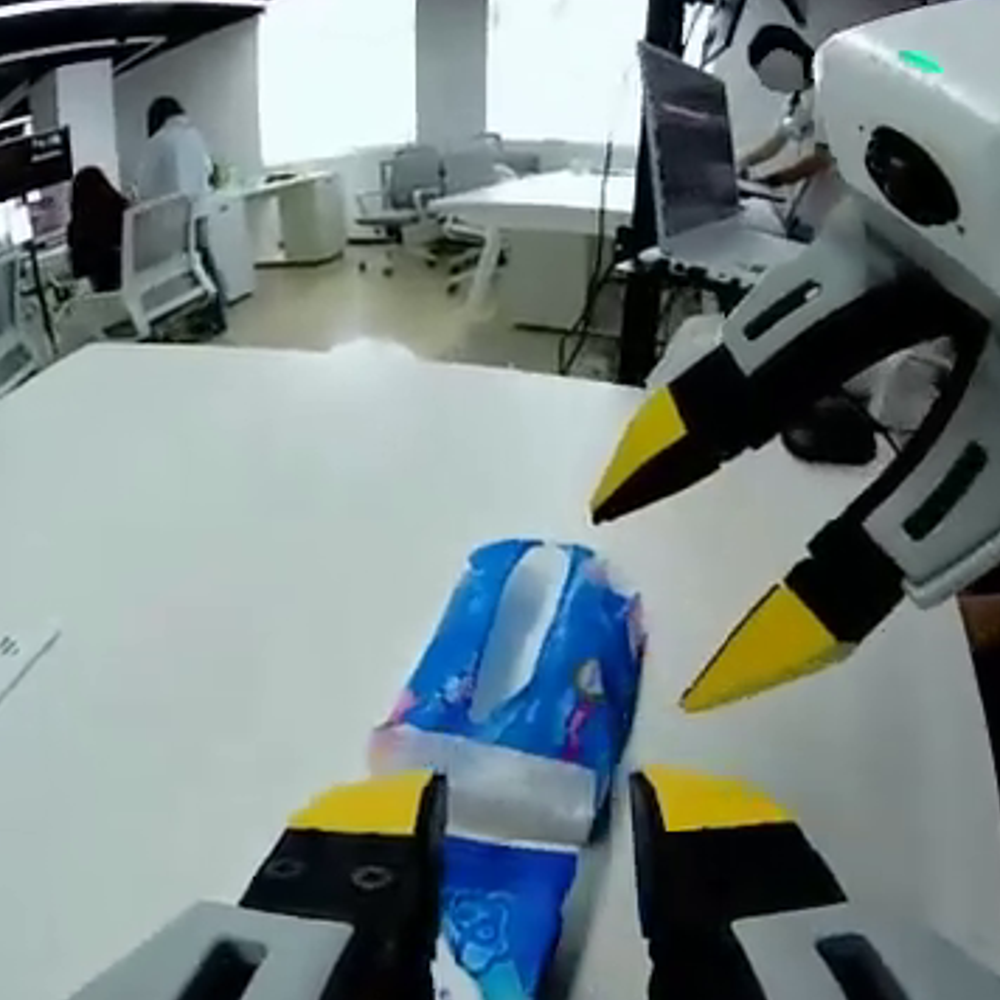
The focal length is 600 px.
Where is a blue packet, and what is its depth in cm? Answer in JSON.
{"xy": [532, 754], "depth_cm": 21.0}
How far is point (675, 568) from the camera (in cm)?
36.3
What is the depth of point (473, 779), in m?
0.20
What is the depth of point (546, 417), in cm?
52.0
